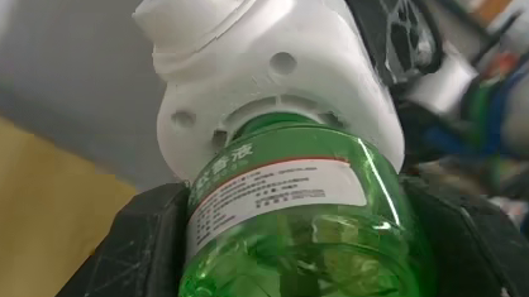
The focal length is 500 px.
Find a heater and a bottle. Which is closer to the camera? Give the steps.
Heater: at (265, 53), depth: about 10.2 cm
Bottle: at (295, 231), depth: about 7.1 cm
Compare the depths: 7.1 < 10.2
Answer: bottle
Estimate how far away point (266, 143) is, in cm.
8.4
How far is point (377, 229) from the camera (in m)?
0.071
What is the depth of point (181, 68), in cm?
10.4
